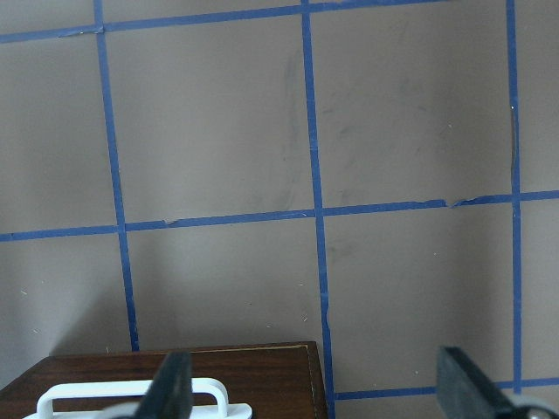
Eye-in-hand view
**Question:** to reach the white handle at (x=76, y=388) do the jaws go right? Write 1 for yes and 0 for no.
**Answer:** 0

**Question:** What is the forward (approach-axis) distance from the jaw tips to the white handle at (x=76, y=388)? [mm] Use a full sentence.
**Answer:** Depth-wise, along the approach, the white handle at (x=76, y=388) lies in front of the fingers by 191 millimeters.

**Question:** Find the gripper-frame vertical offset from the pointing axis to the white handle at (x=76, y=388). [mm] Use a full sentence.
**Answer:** In the gripper frame, the vertical correction needed to align with the white handle at (x=76, y=388) is 121 millimeters down.

